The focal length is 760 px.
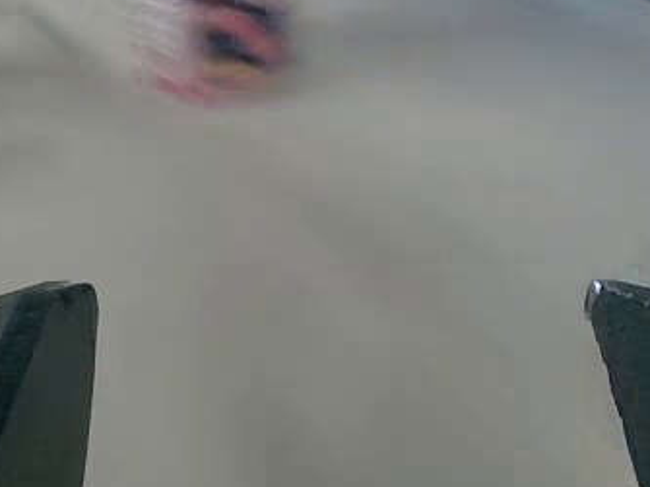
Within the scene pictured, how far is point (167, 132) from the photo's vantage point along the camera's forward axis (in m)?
0.305

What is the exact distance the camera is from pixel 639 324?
9.3 cm

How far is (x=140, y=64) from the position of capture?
345 millimetres

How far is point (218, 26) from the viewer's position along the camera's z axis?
29.3 cm

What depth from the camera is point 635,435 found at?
9.4 centimetres

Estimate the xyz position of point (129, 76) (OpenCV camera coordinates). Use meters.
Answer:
(-0.089, -0.076, 0.338)

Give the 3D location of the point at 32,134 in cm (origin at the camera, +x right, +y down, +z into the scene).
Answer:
(-12.2, -4.5, 30.7)

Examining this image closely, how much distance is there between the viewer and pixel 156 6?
291 mm

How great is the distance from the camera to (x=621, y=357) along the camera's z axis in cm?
9.7

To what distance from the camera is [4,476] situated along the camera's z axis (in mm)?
62

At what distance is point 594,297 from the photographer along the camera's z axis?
0.343 feet
